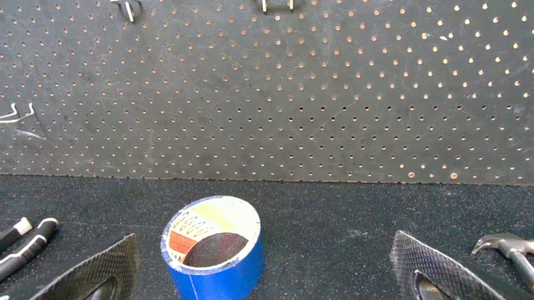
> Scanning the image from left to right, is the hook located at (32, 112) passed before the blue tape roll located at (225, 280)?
Yes.
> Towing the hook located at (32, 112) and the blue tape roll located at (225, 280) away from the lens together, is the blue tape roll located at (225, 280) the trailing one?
Yes.
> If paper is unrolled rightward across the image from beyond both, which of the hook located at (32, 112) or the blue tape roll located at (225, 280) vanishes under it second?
The blue tape roll.
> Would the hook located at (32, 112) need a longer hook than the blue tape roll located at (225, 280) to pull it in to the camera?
Yes.
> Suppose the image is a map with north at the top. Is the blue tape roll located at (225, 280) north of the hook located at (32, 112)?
No.
